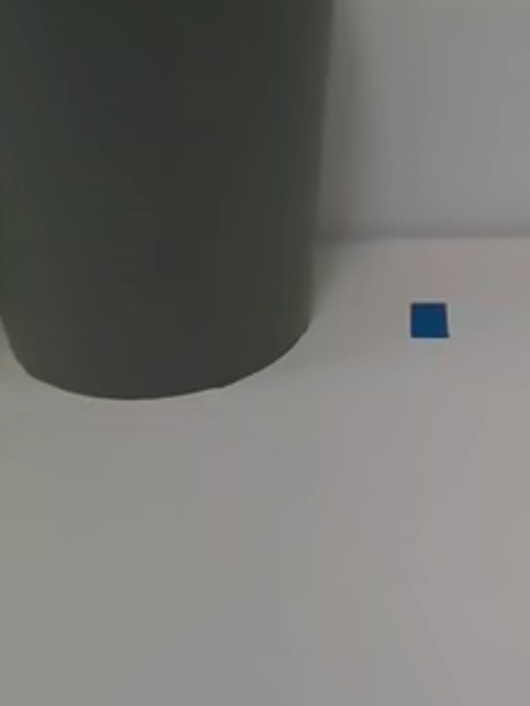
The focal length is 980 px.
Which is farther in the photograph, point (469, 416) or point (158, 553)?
point (469, 416)

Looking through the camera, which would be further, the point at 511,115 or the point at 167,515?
the point at 511,115

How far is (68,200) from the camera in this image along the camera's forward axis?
402 mm

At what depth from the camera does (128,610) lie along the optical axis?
13.53 inches

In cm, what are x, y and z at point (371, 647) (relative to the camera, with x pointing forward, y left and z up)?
(32.2, -3.5, -9.4)

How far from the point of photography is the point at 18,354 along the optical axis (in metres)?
0.484

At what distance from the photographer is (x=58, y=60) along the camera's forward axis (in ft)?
1.195

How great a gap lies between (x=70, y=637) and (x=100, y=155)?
0.180 m

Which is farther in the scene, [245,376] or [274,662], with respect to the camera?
[245,376]

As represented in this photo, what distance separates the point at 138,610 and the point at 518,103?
14.23 inches

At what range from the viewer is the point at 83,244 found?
16.28 inches

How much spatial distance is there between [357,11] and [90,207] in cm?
21.9

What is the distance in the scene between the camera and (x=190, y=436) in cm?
42.9

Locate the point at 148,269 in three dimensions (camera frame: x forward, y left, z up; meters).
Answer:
(0.420, 0.049, 0.036)

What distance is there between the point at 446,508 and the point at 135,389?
0.155m

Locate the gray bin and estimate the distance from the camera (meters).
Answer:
[140, 130], 0.382 meters

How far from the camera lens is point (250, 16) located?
0.369 m

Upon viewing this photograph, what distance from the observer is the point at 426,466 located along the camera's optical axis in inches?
15.78
